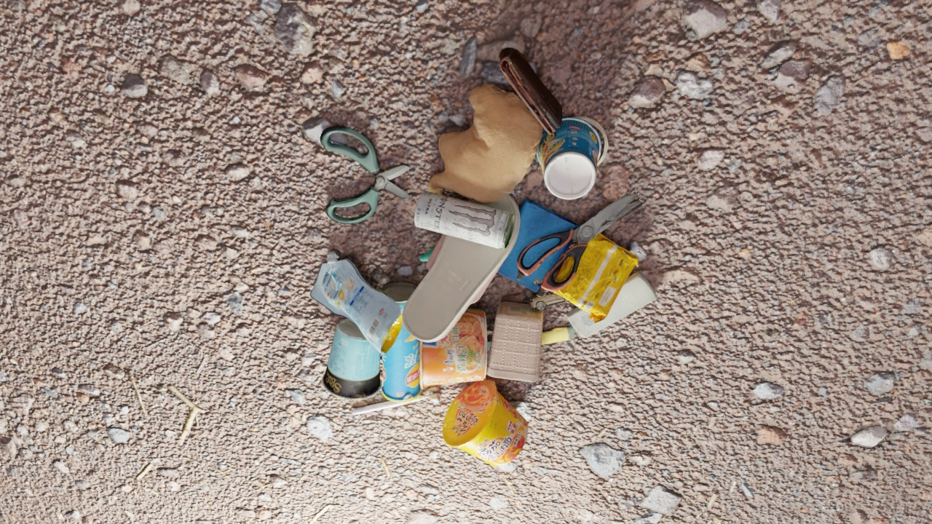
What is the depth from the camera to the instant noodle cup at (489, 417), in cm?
124.3
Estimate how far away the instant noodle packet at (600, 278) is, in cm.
108.0
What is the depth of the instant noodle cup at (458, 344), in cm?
114.8
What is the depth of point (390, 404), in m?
1.300
